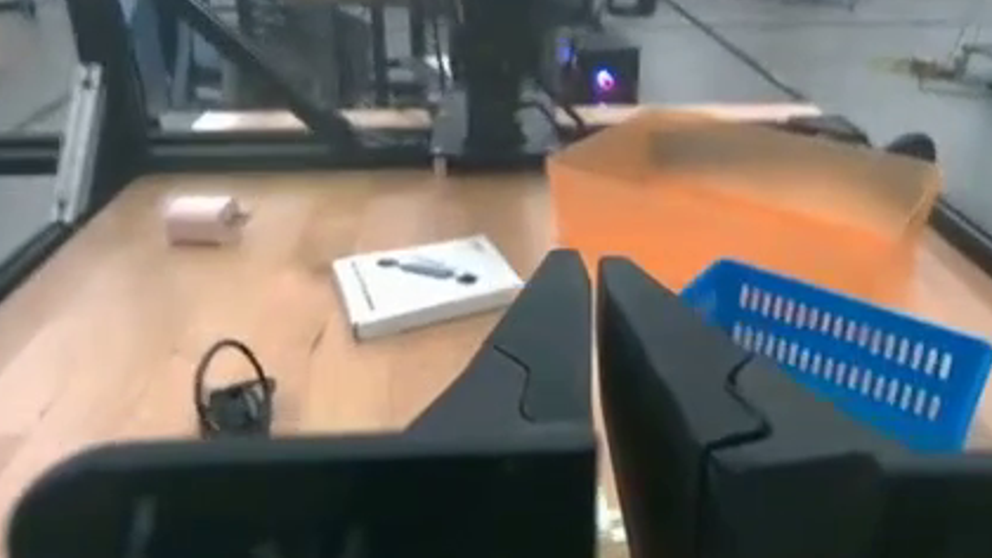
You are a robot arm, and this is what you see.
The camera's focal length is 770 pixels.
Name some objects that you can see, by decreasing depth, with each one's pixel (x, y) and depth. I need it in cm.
1. orange box: [745, 169]; 68.6 cm
2. white box: [386, 292]; 51.1 cm
3. black cable: [242, 407]; 41.0 cm

